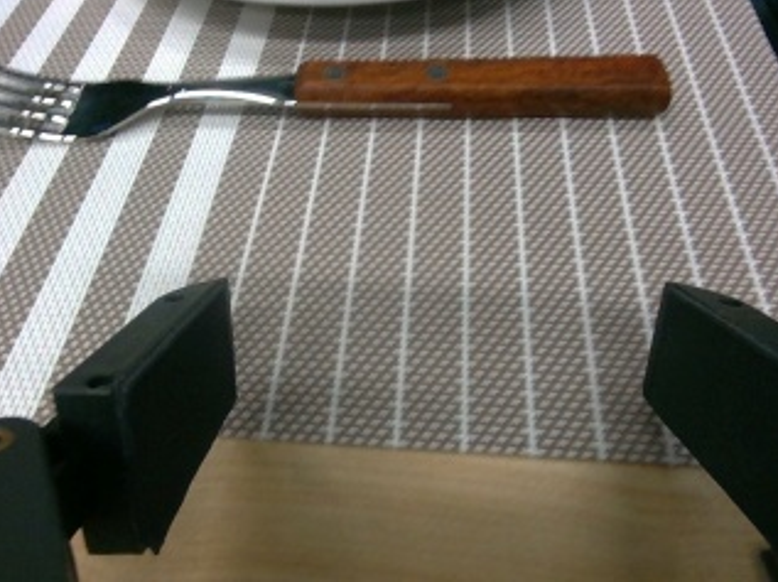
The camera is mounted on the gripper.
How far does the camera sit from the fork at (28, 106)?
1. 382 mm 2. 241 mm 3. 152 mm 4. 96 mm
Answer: 3
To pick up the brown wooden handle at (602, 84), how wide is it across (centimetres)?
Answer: 1.5 cm
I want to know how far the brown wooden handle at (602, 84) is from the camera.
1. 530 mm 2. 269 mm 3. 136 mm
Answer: 3
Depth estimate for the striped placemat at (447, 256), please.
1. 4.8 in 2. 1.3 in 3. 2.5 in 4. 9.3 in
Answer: 1
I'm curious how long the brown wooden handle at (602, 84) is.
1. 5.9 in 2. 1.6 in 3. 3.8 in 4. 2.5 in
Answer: 3
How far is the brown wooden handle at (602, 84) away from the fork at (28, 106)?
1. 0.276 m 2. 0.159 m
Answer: 2
